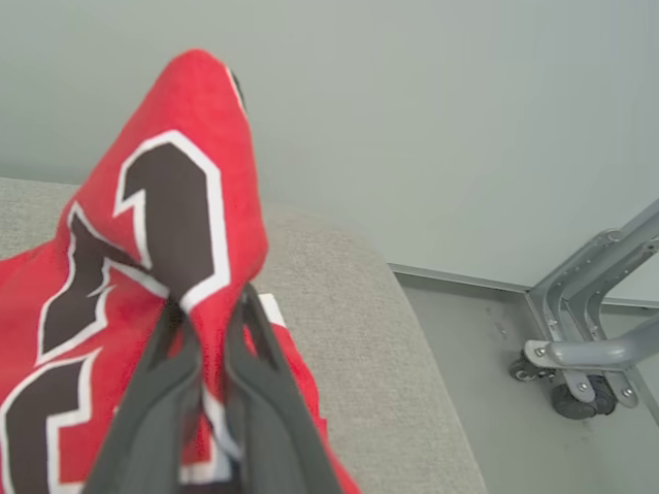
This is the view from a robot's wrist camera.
Of pixel column 493, row 63 and pixel column 311, row 280, which one is farther from the camera? Reply in plain English. Looks like pixel column 493, row 63.
If I drew a straight line from pixel column 368, row 46 to pixel column 493, row 63, how long would it be? Use centimetres. Reply in plain English. Around 15.3cm.
Compared with pixel column 368, row 46, is pixel column 560, row 131 closer to the camera? No
does pixel column 474, row 103 sit closer to the lens than pixel column 304, row 259 does No
Camera-to-pixel column 339, row 65 range? Use centimetres. Reply in plain English. About 60.1cm.
